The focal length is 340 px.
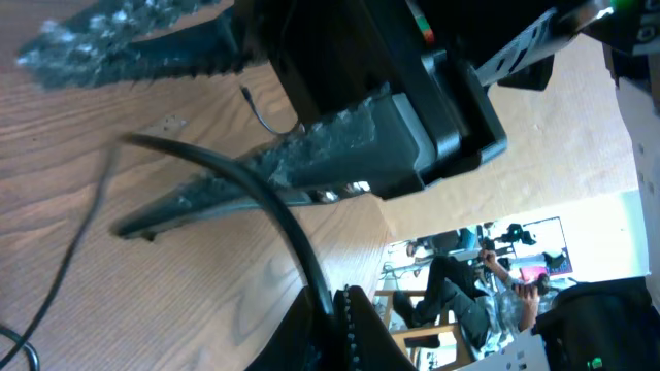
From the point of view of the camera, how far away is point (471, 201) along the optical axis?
0.832 metres

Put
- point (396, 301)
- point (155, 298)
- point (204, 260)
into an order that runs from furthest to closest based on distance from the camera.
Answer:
point (396, 301), point (204, 260), point (155, 298)

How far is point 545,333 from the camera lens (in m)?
0.293

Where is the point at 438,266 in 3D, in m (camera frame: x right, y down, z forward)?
(0.664, 0.503, 2.089)

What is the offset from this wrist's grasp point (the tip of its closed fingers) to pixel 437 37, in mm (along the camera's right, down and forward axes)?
(31, -76, 0)

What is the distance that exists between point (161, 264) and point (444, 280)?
6.252 feet

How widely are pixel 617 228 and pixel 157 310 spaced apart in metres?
3.442

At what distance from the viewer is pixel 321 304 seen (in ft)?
0.247

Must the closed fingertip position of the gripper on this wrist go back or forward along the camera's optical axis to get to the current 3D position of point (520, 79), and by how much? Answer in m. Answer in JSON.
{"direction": "forward", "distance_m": 0.053}

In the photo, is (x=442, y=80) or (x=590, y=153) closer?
(x=442, y=80)

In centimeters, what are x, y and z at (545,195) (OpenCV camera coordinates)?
(48.7, 2.2, 76.2)

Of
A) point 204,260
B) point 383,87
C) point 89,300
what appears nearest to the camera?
point 383,87

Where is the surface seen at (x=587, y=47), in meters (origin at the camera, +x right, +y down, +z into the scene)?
(0.479, -0.259, 0.622)

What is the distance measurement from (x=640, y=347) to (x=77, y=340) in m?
0.427

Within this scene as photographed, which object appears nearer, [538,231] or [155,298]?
[155,298]

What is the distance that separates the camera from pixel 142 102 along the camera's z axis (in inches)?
15.10

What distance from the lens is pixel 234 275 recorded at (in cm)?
42.6

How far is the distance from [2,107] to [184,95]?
0.193 m

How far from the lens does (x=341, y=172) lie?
0.085m

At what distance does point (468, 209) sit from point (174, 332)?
71.7cm

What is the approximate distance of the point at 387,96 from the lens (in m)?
0.086

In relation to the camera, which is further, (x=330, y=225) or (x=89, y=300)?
(x=330, y=225)

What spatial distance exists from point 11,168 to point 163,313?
0.181 m

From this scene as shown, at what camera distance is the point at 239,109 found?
531mm

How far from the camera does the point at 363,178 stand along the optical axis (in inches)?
3.37

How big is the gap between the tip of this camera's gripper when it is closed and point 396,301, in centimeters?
221.6

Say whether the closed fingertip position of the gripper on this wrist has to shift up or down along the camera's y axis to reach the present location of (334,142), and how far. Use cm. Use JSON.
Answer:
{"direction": "up", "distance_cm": 4.5}
